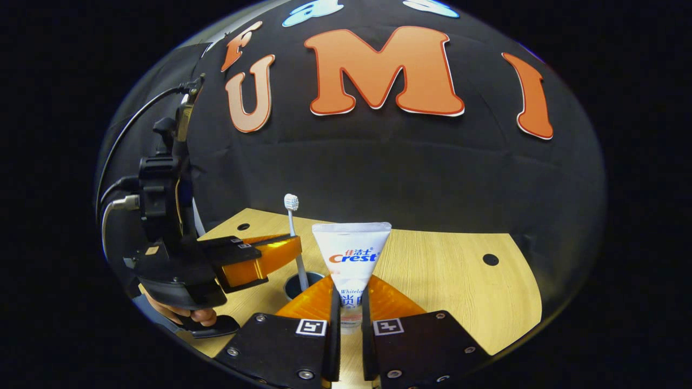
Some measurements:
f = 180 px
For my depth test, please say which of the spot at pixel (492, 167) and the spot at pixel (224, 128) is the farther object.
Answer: spot at pixel (224, 128)
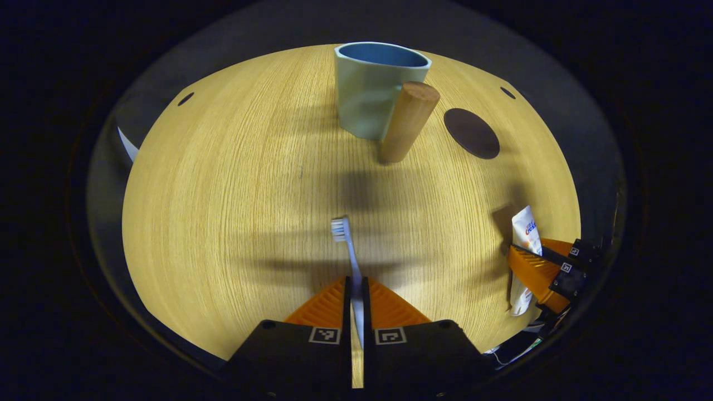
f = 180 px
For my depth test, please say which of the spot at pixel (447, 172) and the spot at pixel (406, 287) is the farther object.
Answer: spot at pixel (447, 172)
